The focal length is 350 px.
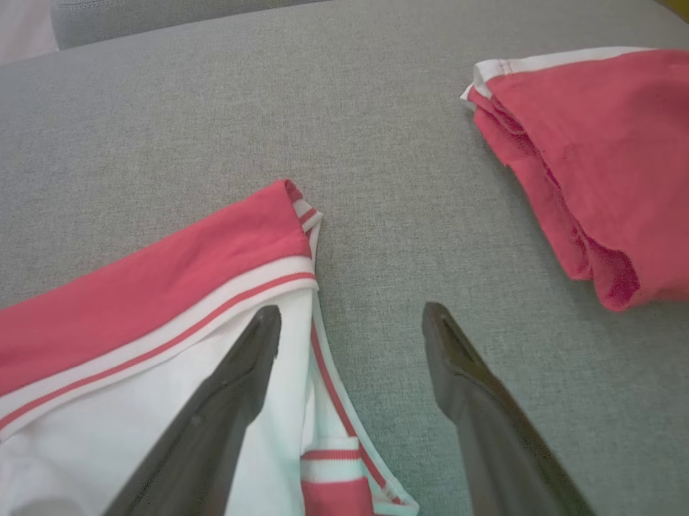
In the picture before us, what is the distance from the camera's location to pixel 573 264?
0.545 ft

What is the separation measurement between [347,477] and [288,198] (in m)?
0.130

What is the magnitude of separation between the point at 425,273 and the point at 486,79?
114mm

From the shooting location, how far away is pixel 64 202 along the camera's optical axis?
0.739ft

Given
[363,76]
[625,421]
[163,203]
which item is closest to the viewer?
[625,421]

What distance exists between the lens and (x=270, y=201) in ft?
0.594

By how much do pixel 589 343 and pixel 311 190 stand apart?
0.555 ft

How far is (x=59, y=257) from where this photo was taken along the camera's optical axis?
0.206 m

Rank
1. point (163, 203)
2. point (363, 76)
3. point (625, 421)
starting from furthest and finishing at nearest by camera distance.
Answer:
point (363, 76) → point (163, 203) → point (625, 421)

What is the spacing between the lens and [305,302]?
16.1 cm

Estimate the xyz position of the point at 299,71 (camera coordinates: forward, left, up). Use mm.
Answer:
(268, 33, 136)

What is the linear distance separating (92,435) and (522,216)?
0.242 metres

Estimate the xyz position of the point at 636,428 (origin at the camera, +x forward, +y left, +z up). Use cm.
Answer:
(15.3, -13.6, -7.9)

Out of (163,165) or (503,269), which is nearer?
(503,269)

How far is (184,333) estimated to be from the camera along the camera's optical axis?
170 millimetres

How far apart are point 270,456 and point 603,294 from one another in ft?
0.531

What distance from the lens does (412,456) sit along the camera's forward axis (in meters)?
0.155

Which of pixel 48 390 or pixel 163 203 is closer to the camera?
pixel 48 390

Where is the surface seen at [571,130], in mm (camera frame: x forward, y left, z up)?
(173, -110, 62)

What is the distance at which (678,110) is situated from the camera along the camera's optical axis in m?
0.188

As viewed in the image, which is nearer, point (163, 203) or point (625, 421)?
point (625, 421)

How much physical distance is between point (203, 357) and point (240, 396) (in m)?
0.099

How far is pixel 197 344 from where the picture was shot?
167mm
